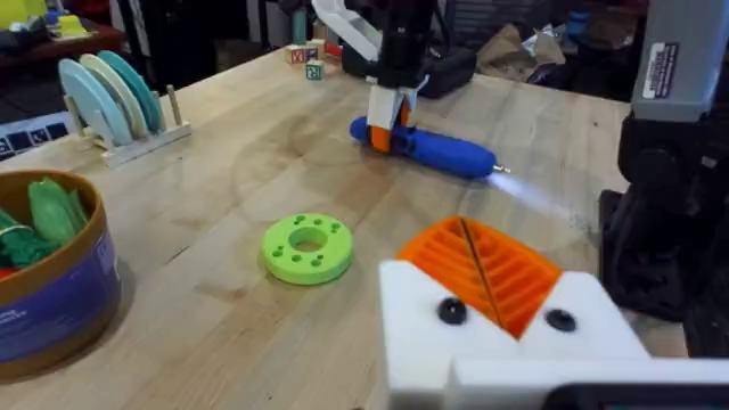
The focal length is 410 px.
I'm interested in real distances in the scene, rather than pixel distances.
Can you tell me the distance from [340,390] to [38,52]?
1.387 metres

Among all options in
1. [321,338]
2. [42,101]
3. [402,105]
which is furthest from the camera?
[42,101]

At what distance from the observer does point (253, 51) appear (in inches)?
66.67

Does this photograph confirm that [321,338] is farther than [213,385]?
Yes

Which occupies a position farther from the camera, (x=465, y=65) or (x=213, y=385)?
(x=465, y=65)

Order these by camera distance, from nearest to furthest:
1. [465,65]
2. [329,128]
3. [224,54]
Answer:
1. [329,128]
2. [465,65]
3. [224,54]

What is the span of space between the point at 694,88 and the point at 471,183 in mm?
261

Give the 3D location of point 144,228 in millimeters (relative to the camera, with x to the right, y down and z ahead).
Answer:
(-228, 20, 435)

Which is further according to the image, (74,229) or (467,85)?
(467,85)

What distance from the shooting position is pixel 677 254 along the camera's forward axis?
40.7cm

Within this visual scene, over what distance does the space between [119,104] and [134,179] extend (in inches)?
3.67

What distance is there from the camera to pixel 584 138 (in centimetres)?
68.0

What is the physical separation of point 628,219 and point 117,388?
0.466 m

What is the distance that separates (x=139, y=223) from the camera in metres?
0.439

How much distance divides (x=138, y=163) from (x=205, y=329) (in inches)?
11.80

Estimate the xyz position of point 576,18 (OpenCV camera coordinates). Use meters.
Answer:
(0.906, -0.800, 1.742)

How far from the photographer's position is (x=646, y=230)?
40.1cm

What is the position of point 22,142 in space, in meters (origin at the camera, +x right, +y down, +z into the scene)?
(-1.040, -0.203, 1.271)

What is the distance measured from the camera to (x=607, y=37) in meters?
1.718

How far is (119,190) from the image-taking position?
48.7cm

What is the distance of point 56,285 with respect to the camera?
10.51 inches

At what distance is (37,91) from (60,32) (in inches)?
7.86

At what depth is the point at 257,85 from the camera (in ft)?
2.548
